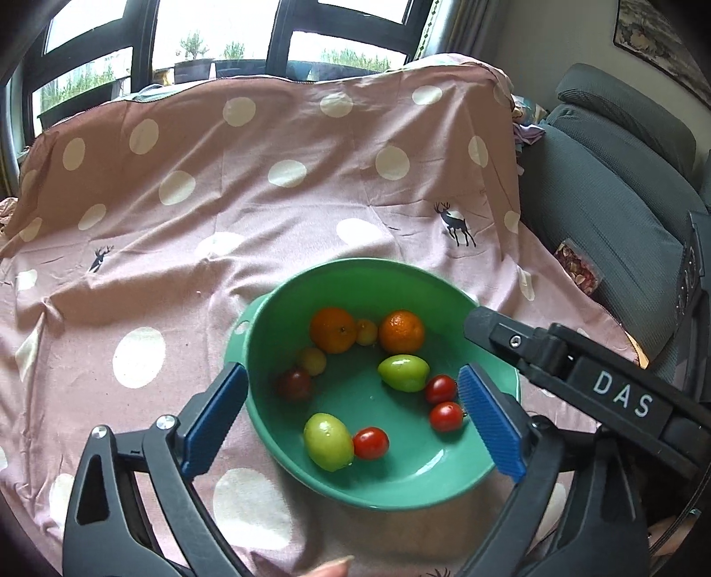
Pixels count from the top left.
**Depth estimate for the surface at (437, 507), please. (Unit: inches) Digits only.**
6.4

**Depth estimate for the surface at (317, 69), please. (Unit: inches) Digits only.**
36.9

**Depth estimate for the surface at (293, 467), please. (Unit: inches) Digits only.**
4.5

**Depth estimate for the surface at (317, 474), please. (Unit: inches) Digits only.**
6.4

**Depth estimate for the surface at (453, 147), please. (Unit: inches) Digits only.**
18.1

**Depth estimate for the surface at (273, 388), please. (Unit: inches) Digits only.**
7.7

